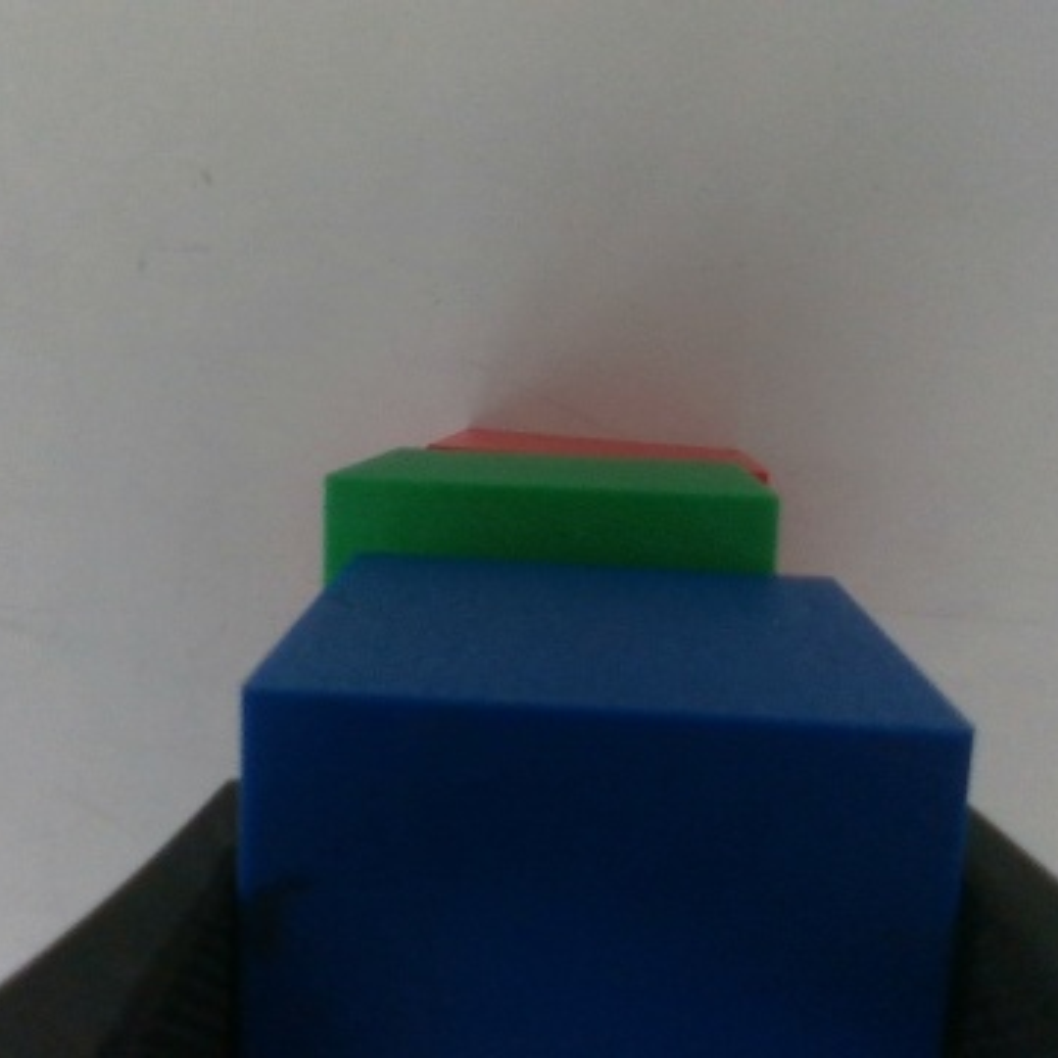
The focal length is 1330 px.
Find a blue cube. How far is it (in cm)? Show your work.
Position in the image: (609, 794)
Endpoints: (239, 806), (965, 806)
Span in the image = 965 - 239 = 726 px
True span: about 5.2 cm
Depth = focal length * true span / span in the image = 1330 * 5.2 / 726 = 9.5 cm
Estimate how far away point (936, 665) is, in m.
0.237
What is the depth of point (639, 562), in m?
0.149
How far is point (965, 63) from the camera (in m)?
0.225
